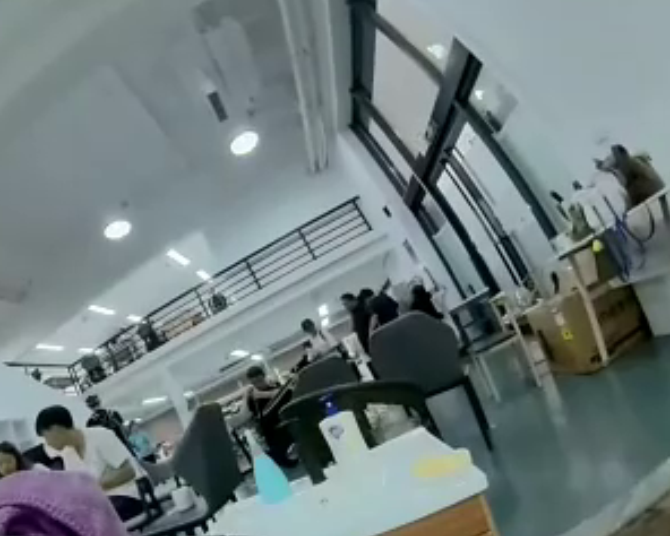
In the depth comparison of the spot at pixel column 259, row 462 and the spot at pixel column 453, row 114, the closer one is the spot at pixel column 259, row 462.
Of the two, the spot at pixel column 286, row 245 and the spot at pixel column 132, row 390, the farther is the spot at pixel column 286, row 245.
The depth of the spot at pixel column 431, row 186 is 16.9 feet.
Of the spot at pixel column 286, row 485 and the spot at pixel column 30, row 306, the one farther from the camera is the spot at pixel column 30, row 306.
